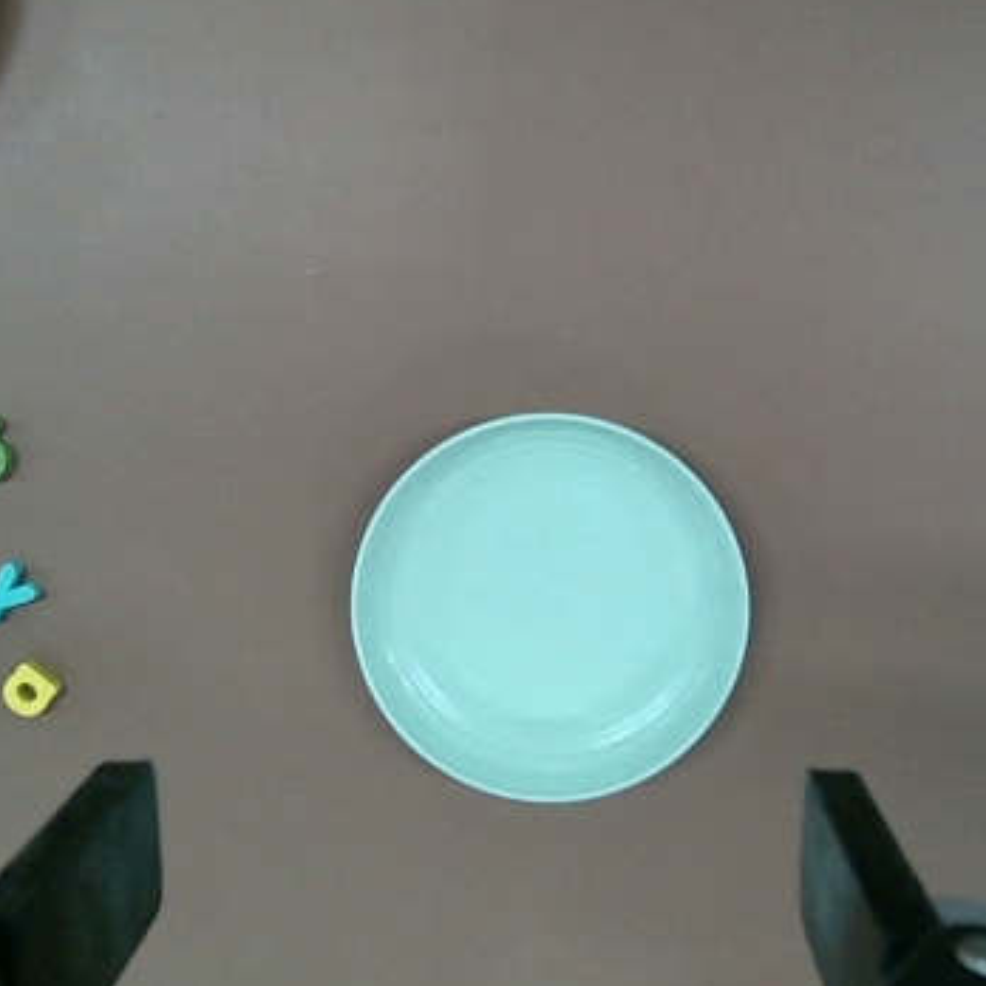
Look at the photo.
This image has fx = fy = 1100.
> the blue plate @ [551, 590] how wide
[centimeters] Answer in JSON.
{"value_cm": 19.7}
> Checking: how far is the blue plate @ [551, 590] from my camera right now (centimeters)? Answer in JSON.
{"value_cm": 56.2}
